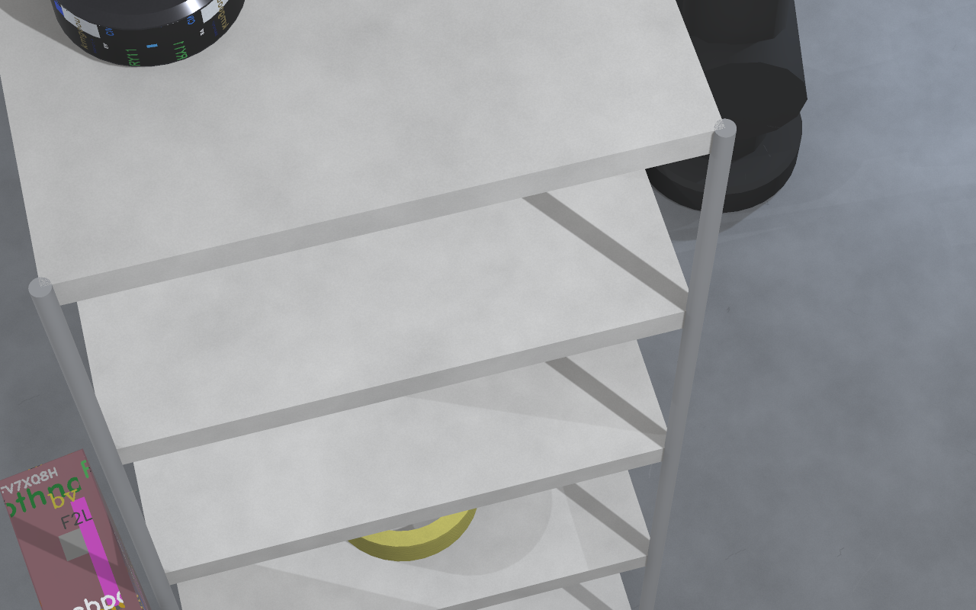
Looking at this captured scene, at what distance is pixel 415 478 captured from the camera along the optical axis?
1.132 metres

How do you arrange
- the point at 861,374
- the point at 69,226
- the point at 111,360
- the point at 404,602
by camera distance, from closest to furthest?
the point at 69,226
the point at 111,360
the point at 404,602
the point at 861,374

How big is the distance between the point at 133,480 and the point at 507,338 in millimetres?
576

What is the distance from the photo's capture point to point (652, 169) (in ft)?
5.221

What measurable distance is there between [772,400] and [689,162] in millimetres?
197

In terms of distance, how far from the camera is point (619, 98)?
2.865ft

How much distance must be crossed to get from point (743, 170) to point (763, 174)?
1.5 centimetres

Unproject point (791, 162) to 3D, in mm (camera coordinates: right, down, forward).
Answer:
(232, -109, 1586)

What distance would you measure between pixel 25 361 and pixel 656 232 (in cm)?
67.7

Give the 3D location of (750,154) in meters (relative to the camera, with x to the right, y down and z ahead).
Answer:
(0.201, -0.115, 1.584)

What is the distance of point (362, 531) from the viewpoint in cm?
112.9

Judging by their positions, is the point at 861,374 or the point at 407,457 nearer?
the point at 407,457

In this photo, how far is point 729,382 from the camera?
1.529 metres

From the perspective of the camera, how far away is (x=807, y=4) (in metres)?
1.696

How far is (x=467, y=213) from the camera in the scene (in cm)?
103.0

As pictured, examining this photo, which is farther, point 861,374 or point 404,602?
point 861,374

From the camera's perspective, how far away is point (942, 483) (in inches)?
58.59

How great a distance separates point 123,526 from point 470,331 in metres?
0.561

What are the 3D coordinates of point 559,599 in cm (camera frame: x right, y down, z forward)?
(4.9, 20.4, 142.9)

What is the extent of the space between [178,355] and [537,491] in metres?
0.245

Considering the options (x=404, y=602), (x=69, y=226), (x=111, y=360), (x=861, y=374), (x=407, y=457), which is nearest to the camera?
(x=69, y=226)

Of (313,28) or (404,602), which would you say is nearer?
(313,28)

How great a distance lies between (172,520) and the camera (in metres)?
1.121
